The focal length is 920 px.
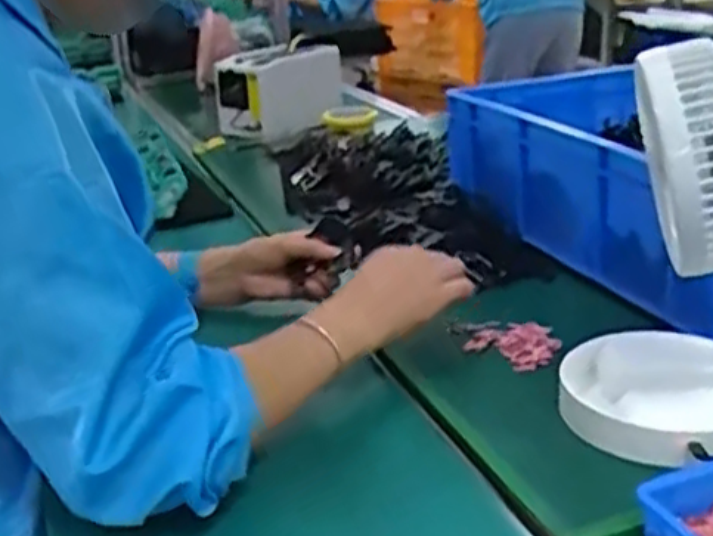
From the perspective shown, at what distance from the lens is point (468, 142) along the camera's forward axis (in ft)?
3.420

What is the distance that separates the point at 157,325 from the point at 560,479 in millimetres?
289

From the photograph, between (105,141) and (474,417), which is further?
(474,417)

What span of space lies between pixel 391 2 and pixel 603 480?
5.387 ft

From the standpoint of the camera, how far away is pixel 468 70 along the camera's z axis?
235.7cm

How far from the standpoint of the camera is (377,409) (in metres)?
0.761

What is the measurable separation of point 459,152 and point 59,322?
0.586 m

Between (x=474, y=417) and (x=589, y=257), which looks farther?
(x=589, y=257)

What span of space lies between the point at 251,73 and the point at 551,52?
1.011 m

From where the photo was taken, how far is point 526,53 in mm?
2127

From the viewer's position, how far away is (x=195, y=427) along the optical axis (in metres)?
0.597

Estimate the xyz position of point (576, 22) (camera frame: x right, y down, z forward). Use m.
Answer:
(0.511, -0.569, 2.145)

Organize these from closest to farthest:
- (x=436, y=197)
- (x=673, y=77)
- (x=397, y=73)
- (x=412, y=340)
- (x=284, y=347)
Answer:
(x=673, y=77) → (x=284, y=347) → (x=412, y=340) → (x=436, y=197) → (x=397, y=73)

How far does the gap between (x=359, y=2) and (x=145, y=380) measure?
1775 millimetres

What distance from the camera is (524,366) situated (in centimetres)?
76.0

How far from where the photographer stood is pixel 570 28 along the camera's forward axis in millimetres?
2131

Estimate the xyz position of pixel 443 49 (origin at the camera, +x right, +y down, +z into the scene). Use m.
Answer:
(0.216, -0.541, 2.288)

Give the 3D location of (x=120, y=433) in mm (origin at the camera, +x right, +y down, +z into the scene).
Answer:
(-149, 105, 585)

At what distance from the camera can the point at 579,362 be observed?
2.392 feet

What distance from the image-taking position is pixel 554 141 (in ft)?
2.939

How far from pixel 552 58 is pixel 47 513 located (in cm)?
174.1

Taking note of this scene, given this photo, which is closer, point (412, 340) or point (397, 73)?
point (412, 340)

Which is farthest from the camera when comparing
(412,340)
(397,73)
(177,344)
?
(397,73)
